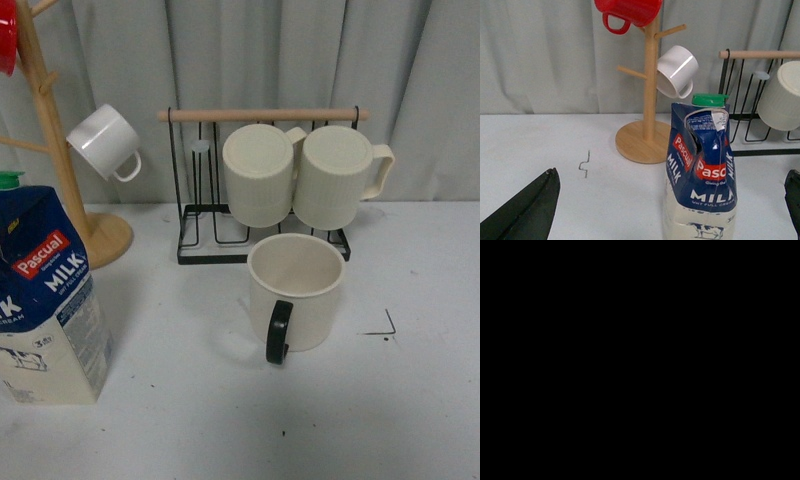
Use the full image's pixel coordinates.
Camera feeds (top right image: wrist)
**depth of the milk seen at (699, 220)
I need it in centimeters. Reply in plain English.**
From the lens, the milk seen at (699, 220) is about 27.7 cm away.

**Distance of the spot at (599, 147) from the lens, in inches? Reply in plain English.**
Along the camera's viewing axis, the spot at (599, 147) is 20.5 in out.

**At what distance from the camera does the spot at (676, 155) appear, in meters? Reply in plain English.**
From the lens, the spot at (676, 155) is about 0.299 m away.

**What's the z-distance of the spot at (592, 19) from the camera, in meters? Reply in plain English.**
The spot at (592, 19) appears at a camera distance of 0.471 m.

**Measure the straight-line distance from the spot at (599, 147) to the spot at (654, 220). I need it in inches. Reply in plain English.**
Measured point to point, the spot at (599, 147) and the spot at (654, 220) are 7.4 in apart.

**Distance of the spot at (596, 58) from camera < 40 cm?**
No

